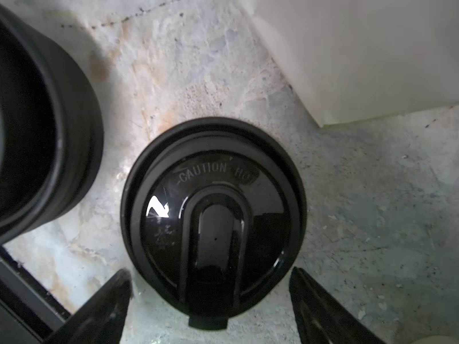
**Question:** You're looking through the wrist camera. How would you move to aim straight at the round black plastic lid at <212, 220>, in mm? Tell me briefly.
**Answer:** Slide 2 millimetres to the right and 32 millimetres up.

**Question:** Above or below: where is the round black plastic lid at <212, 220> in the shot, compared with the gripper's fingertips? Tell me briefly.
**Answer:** The round black plastic lid at <212, 220> appears above the gripper's fingertips in the shot.

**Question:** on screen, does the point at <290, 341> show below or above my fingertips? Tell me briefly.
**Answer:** In the picture, the point at <290, 341> is below the fingertips.

